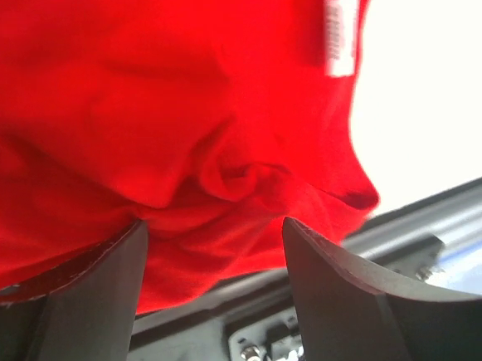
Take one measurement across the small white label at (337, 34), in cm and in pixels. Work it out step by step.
True size: about 1.2 cm
Opposite edges: (324, 34), (355, 36)
Size in the image = sqrt((355 - 324)^2 + (36 - 34)^2) = 31 px
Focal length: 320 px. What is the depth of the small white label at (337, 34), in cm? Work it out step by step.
Depth = focal length * true size / size in the image = 320 * 1.2 / 31 = 12.4 cm
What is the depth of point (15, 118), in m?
0.10
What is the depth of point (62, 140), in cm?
11.1
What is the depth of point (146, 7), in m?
0.10
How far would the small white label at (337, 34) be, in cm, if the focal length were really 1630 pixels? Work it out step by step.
Depth = focal length * true size / size in the image = 1630 * 1.2 / 31 = 63.1 cm
